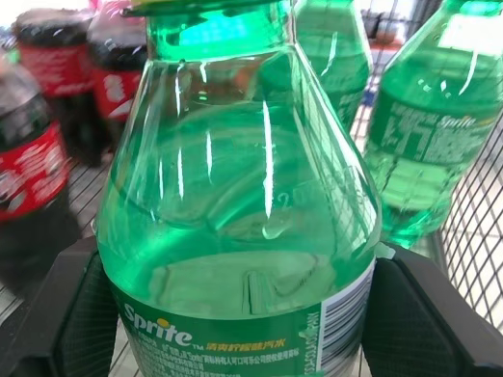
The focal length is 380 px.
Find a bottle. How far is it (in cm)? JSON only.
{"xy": [254, 336], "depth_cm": 6.3}
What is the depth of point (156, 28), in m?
0.067
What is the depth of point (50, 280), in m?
0.070
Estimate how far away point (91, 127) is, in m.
0.298
